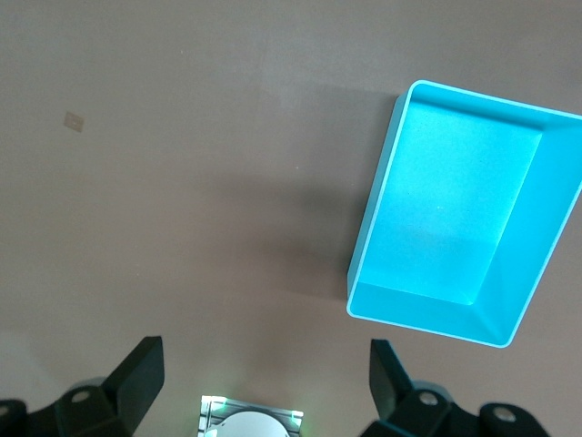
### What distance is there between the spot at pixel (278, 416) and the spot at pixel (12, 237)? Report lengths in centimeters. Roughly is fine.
About 58 centimeters

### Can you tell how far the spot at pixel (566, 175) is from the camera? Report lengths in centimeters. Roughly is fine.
About 45 centimeters

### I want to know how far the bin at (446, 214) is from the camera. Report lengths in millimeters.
About 550 millimeters

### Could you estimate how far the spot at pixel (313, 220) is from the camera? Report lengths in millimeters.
About 566 millimeters

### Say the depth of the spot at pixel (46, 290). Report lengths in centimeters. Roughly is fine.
About 63 centimeters

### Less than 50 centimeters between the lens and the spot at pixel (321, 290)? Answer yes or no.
No

